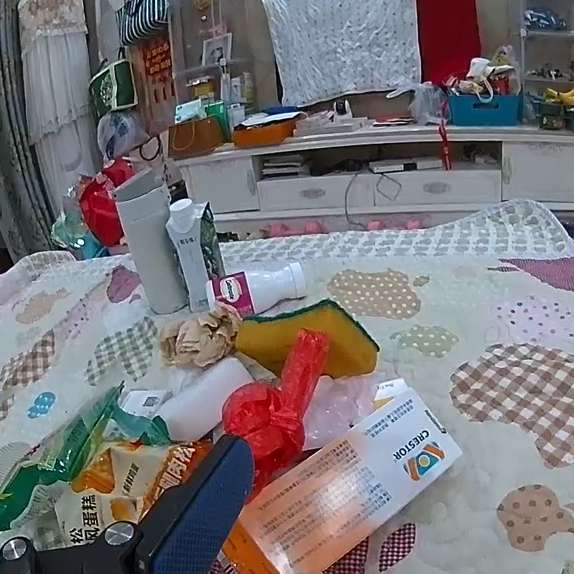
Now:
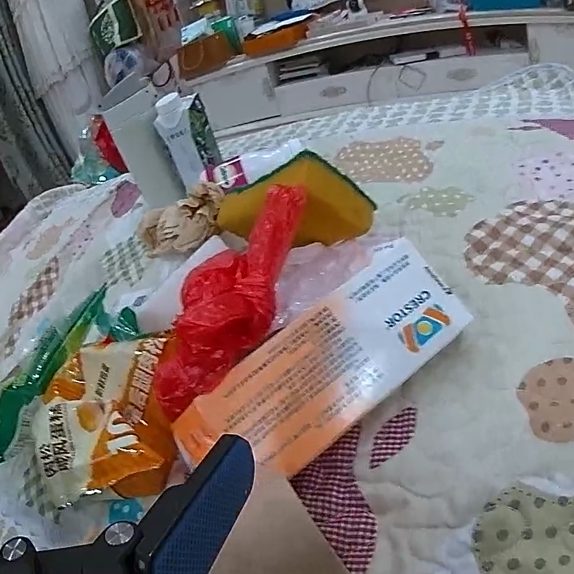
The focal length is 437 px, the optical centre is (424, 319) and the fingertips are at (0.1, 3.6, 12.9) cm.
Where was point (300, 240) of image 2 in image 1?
[318, 377]
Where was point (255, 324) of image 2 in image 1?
[288, 452]
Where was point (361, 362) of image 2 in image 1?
[374, 487]
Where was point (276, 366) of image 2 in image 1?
[304, 487]
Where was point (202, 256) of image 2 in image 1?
[229, 379]
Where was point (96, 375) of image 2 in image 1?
[125, 472]
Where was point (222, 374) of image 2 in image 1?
[257, 489]
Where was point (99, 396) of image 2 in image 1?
[127, 491]
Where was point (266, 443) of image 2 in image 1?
[295, 549]
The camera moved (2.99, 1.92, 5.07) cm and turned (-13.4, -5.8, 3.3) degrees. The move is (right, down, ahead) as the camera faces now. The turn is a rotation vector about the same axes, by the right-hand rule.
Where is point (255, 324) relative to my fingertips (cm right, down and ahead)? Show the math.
In image 1: (288, 452)
Lens distortion: large, but it mostly cancels out here
Corrected for the turn = (288, 452) rotated by (13.4, 5.8, -3.3) degrees = (344, 350)
Parallax in x = 344 − 255 = 89 px
Pixels from centre = 344 − 424 = -80 px
Depth = (focal length × move right − pixels from centre × move ahead) ÷ parallax = (437 × 2.99 − (-80) × 5.07) ÷ 89 = (1306.63 − (-405.6)) ÷ 89 = 1712.23 ÷ 89 = 19.2 cm
Right of the camera ≈ -7.9 cm
Down from the camera ≈ 0.2 cm
From the fingertips = (right, down, depth) − fingertips = (-7.9, 0.2, 19.2) − (0.1, 3.6, 12.9) = (-8.0, -3.4, 6.3) cm
Is that point where the fingertips would close? no
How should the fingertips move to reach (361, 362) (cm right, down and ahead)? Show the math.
In image 1: (374, 487)
Lens distortion: small
Corrected for the turn = (374, 487) rotated by (13.4, 5.8, -3.3) degrees = (427, 378)
Parallax in x = 427 − 361 = 66 px
Pixels from centre = 427 − 424 = 3 px
Depth = (focal length × move right − pixels from centre × move ahead) ÷ parallax = (437 × 2.99 − 3 × 5.07) ÷ 66 = (1306.63 − 15.21) ÷ 66 = 1291.42 ÷ 66 = 19.6 cm
Right of the camera = (x − centre x) × depth ÷ focal length = (361 − 424) × 19.6 ÷ 437 = -2.8 cm
Down from the camera = (y − centre y) × depth ÷ focal length = (362 − 319) × 19.6 ÷ 437 = 1.9 cm
From the fingertips = (right, down, depth) − fingertips = (-2.8, 1.9, 19.6) − (0.1, 3.6, 12.9) = (-2.9, -1.7, 6.7) cm
Is that point where the fingertips would close? no
